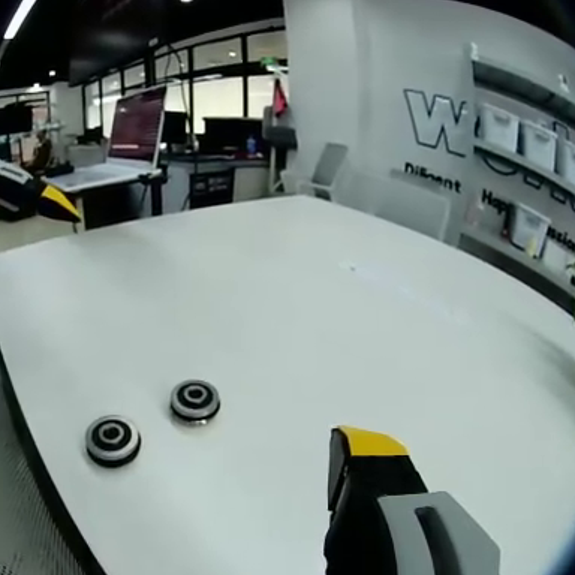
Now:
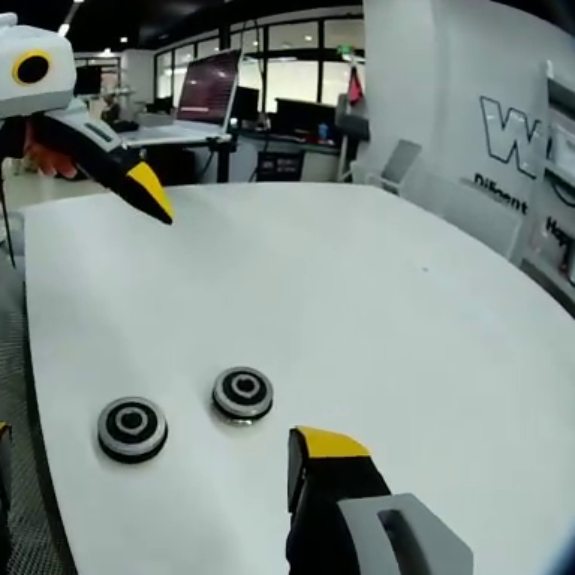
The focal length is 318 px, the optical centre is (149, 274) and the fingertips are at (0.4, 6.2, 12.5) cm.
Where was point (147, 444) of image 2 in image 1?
[126, 450]
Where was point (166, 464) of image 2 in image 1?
[144, 465]
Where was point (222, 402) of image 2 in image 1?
[179, 409]
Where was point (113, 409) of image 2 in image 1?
[95, 427]
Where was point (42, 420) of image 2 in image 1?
[34, 439]
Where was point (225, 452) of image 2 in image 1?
[188, 450]
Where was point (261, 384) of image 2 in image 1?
[208, 391]
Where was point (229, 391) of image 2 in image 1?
[183, 400]
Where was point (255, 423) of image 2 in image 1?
[208, 422]
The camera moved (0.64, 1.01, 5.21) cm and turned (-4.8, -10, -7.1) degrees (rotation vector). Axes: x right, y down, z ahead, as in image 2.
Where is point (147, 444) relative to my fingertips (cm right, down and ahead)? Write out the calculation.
Same point in image 1: (126, 450)
Lens distortion: too large to triangulate
Depth by eye: about 16.5 cm
Right of the camera: about -0.2 cm
Down from the camera: about 9.8 cm
From the fingertips = (right, down, depth) - fingertips = (-0.2, 9.8, 16.5) - (0.4, 6.2, 12.5) = (-0.6, 3.6, 4.0) cm
Between the fingers? no
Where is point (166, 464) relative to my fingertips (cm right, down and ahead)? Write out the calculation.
Same point in image 1: (144, 465)
Lens distortion: too large to triangulate
Depth by eye: about 17.0 cm
Right of the camera: about 1.0 cm
Down from the camera: about 11.7 cm
From the fingertips = (right, down, depth) - fingertips = (1.0, 11.7, 17.0) - (0.4, 6.2, 12.5) = (0.6, 5.5, 4.5) cm
Between the fingers? no
